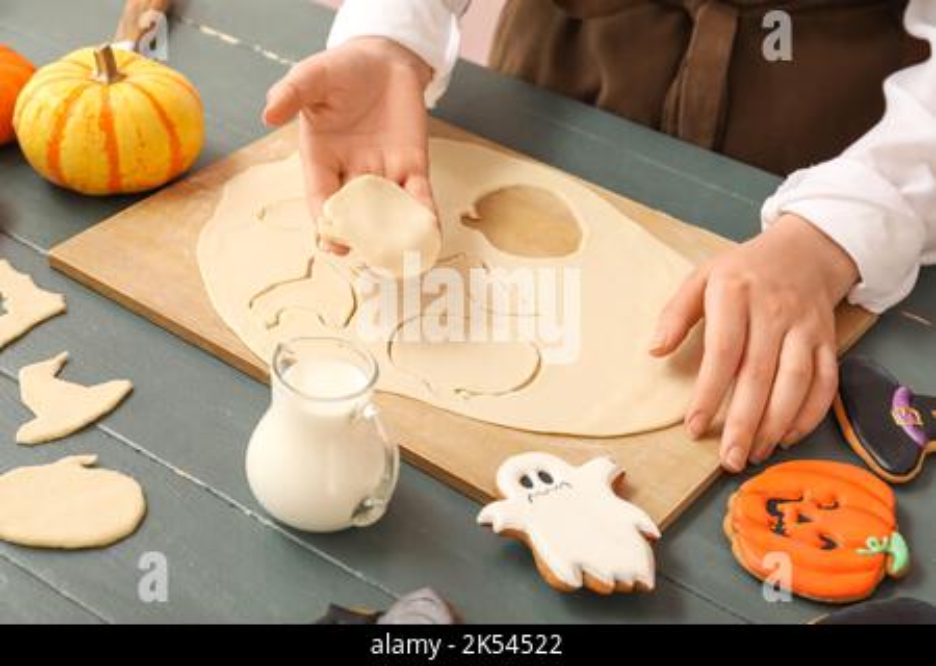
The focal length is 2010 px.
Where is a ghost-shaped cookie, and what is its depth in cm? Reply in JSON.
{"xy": [575, 523], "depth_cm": 113.0}
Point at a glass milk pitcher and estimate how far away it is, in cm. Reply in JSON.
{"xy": [323, 440], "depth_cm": 110.1}
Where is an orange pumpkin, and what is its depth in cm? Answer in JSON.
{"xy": [109, 121], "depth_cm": 134.8}
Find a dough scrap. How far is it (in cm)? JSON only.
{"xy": [456, 186], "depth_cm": 143.3}
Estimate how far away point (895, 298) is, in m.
1.365
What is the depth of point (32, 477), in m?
1.147
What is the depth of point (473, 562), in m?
1.136
